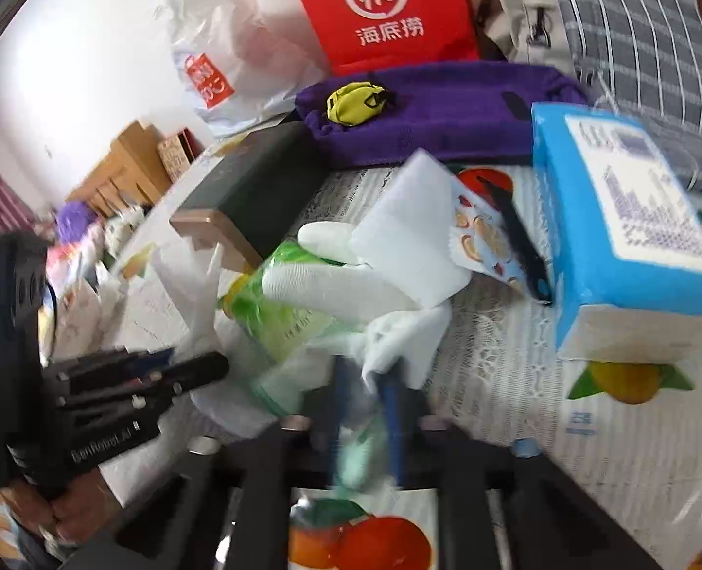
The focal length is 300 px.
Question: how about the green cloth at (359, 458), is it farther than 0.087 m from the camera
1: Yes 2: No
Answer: 1

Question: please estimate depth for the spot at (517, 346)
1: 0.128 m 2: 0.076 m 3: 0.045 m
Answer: 1

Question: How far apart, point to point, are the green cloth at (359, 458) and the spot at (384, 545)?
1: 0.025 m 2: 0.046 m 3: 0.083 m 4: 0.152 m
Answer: 2

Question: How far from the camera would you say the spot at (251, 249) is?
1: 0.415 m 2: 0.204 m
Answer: 2

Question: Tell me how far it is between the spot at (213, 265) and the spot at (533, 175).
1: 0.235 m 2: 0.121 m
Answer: 1

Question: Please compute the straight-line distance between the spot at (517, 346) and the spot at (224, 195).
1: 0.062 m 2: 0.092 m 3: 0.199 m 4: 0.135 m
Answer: 3

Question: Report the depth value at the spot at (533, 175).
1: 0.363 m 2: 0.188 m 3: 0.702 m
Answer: 2

